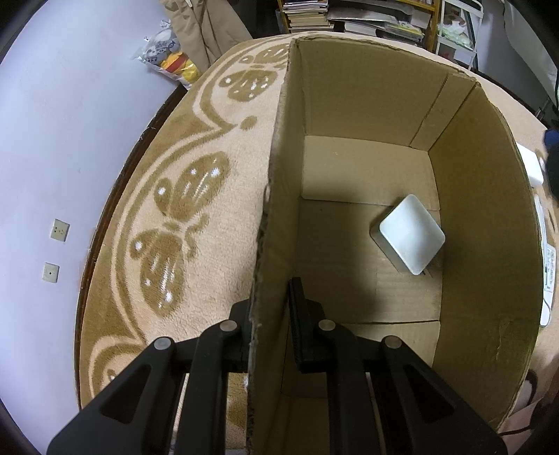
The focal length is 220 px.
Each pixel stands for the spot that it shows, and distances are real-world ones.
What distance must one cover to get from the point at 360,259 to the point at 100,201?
111.4 centimetres

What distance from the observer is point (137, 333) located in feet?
0.654

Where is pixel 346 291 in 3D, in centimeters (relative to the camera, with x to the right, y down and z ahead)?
(5.4, 4.8, 15.6)

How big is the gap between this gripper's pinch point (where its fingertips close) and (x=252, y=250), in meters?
0.066

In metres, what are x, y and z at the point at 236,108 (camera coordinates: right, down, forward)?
(-0.056, -0.165, 0.262)

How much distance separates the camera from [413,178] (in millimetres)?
170

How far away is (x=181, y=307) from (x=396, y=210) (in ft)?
0.699

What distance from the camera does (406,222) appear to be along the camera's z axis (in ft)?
0.461

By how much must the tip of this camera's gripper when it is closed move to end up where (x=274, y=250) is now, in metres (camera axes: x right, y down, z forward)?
(-0.001, -0.027, -0.050)

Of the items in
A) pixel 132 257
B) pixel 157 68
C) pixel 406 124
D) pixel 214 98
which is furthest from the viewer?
pixel 157 68

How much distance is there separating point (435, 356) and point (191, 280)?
243 millimetres

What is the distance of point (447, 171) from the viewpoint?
0.144 meters

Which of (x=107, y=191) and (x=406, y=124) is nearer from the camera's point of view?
(x=406, y=124)

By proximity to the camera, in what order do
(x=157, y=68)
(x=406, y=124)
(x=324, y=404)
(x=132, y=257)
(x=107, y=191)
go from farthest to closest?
(x=107, y=191) → (x=157, y=68) → (x=132, y=257) → (x=406, y=124) → (x=324, y=404)

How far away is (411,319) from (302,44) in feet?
0.711

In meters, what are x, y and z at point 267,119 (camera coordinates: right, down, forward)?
(-0.011, -0.132, 0.238)

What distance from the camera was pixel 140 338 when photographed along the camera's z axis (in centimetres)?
19.6

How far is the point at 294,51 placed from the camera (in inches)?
3.73

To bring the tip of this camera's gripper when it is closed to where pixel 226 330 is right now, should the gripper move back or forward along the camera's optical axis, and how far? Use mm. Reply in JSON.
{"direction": "back", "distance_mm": 58}

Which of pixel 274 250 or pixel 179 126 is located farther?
pixel 179 126

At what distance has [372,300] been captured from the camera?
0.151 metres

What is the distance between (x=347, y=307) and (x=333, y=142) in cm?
14.7

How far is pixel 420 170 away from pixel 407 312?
131 mm

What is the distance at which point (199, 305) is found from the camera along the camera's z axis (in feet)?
0.621

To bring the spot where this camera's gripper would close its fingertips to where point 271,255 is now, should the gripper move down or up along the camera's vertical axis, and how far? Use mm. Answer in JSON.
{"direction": "up", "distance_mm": 25}

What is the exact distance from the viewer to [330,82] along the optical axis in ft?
0.422

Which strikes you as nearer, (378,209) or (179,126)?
(378,209)
